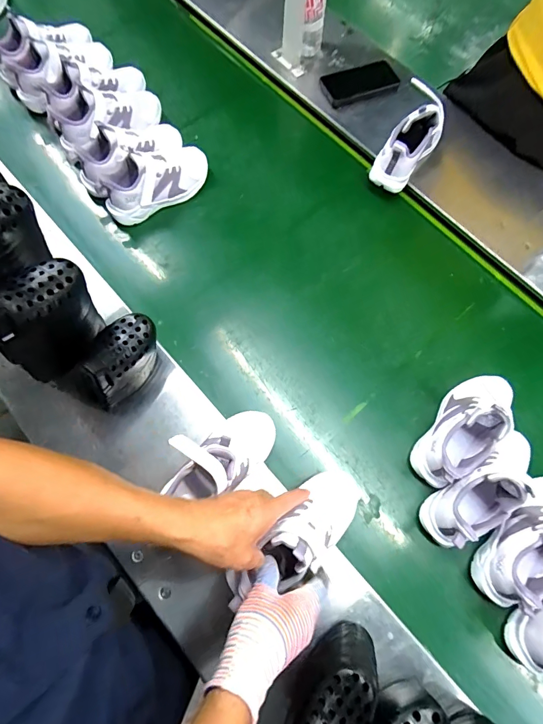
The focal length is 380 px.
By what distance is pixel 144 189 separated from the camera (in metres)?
0.68

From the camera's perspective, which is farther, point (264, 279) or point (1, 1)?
point (1, 1)

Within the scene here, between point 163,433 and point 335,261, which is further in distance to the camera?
point 335,261

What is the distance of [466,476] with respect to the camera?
21.45 inches

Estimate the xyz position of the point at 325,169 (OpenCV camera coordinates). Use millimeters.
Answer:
(113, -402, 797)

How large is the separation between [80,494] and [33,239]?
1.238ft

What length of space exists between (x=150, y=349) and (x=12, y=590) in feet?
1.06

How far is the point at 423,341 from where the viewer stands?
0.67m

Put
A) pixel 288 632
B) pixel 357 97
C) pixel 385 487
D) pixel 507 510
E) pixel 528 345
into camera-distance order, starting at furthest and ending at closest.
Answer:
1. pixel 357 97
2. pixel 528 345
3. pixel 385 487
4. pixel 507 510
5. pixel 288 632

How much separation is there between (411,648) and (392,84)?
39.50 inches

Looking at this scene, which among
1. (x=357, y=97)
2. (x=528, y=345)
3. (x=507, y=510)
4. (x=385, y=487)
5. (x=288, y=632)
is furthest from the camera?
(x=357, y=97)

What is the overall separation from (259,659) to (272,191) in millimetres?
740

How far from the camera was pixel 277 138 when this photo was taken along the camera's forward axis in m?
0.82

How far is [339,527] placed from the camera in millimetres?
527

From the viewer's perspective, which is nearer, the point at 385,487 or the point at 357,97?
the point at 385,487

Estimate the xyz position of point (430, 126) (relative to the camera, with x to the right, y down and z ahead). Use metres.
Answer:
(0.277, -0.412, 0.666)

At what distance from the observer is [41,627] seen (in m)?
0.27

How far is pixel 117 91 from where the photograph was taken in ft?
2.47

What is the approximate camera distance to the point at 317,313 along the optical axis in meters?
0.69

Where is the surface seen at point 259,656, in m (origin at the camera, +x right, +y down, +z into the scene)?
(-0.012, 0.281, 0.364)

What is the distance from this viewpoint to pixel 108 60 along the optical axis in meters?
0.80

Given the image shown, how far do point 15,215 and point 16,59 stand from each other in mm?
545

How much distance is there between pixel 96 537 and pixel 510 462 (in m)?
0.55
